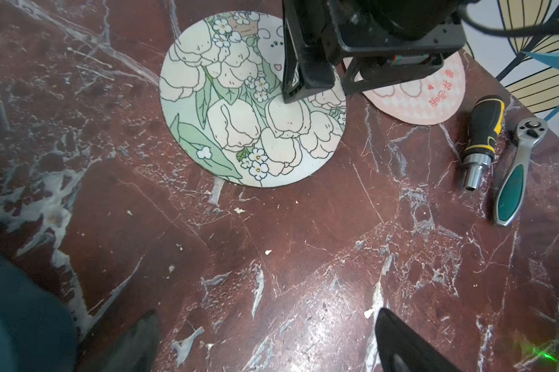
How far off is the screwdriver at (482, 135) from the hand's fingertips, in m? approximately 0.297 meters
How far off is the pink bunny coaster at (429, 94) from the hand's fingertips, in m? approximately 0.304 meters
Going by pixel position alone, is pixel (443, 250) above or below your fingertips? above
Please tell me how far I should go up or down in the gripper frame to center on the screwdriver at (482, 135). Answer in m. up: 0.034 meters
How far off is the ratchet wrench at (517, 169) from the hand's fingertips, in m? approximately 0.330 meters
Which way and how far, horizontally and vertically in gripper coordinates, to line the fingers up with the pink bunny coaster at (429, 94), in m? right: 0.195 meters and up: 0.069 meters
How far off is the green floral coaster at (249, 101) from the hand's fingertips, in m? approximately 0.175 meters
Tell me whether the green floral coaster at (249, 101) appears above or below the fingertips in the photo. above
